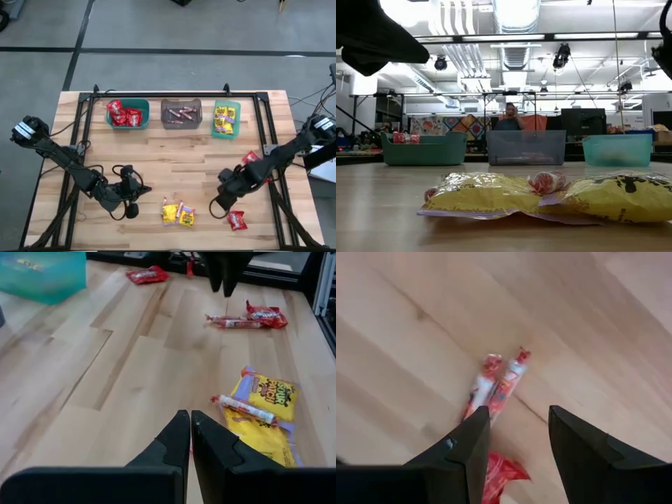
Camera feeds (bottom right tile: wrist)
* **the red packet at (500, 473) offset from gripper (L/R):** 1.2 cm left
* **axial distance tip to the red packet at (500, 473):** 4.6 cm
